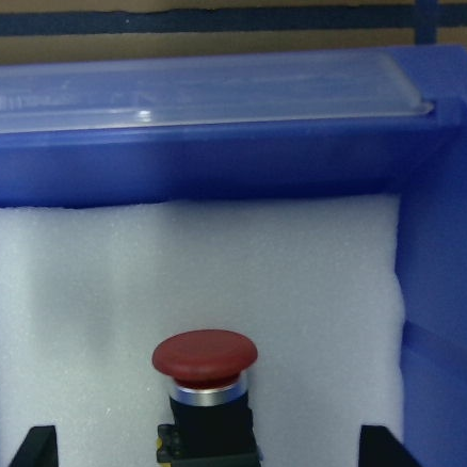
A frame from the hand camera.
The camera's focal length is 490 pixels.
If the arm adds an item to the left end of the row formed by the white foam and the red button located at x=204, y=359, which one does it go next to, the white foam or the red button located at x=204, y=359?
1: the red button
2: the white foam
-> 2
In a Cartesian frame with y pointing up over the image, would subtracting the y of the red button located at x=204, y=359 from the y of the white foam give a positive or negative number?
1: negative
2: positive
-> 2
Sweeping your eyes across the image from left to right, which do you reach first, the white foam or the red button located at x=204, y=359?
1: the red button
2: the white foam
-> 2
